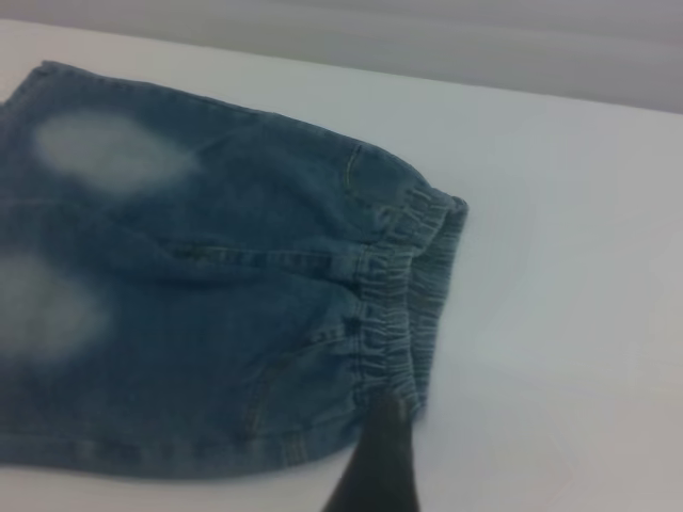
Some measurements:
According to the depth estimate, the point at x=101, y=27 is 87.3 cm from the camera.
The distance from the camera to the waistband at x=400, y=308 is 51.5 cm.
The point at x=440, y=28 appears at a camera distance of 79.6 cm.
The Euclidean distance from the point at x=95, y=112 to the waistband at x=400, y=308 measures 40.4 cm.
